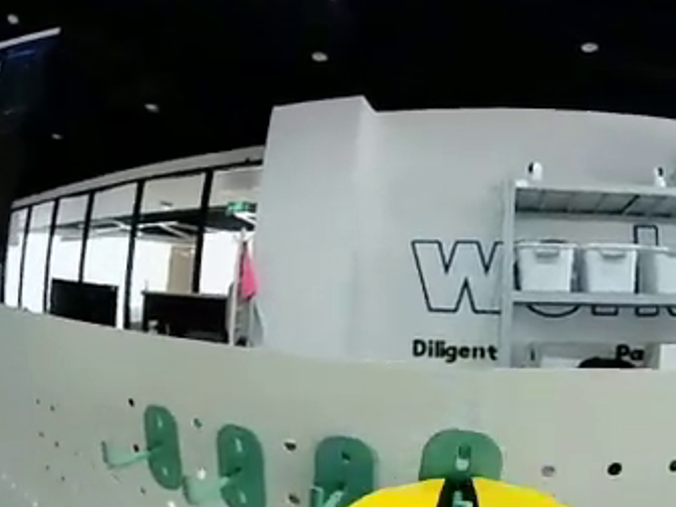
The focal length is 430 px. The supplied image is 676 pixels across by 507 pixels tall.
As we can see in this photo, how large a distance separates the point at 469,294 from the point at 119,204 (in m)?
4.183

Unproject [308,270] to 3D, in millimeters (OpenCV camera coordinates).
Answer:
(-187, 106, 2714)

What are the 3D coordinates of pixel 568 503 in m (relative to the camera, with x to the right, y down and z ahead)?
(0.080, 0.094, 0.120)

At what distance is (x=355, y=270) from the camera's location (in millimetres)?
2734

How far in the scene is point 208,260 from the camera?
3899 mm

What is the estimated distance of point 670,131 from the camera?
86.85 inches

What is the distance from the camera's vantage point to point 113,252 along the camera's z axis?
4594 mm

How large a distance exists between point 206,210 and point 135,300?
1.293 m

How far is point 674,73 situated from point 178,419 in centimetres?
315.1

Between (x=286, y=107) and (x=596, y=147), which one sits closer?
(x=596, y=147)

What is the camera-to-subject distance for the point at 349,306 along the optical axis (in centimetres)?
267.5

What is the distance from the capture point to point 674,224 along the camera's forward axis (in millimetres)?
2133

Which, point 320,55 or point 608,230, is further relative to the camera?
point 320,55

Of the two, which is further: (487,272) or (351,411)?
(487,272)

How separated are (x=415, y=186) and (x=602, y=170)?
1259mm

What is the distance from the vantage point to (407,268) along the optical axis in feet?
8.829

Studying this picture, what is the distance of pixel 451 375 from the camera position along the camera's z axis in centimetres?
14.4
